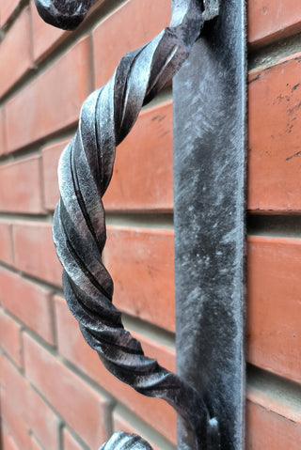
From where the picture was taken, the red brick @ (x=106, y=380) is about 57 centimetres away.
